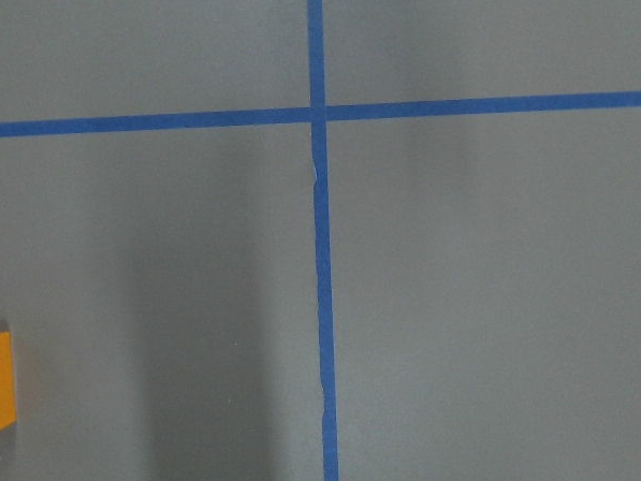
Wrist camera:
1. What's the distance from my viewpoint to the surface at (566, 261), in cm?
Maybe 32.9cm.
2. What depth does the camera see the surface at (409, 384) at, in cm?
About 33.5cm.
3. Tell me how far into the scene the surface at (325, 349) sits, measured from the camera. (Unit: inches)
It's 13.2in away.
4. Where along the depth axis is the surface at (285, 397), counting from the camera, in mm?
337mm or so.
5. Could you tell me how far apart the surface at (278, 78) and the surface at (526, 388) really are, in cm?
Best guess: 26.4cm.
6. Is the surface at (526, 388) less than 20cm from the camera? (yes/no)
No
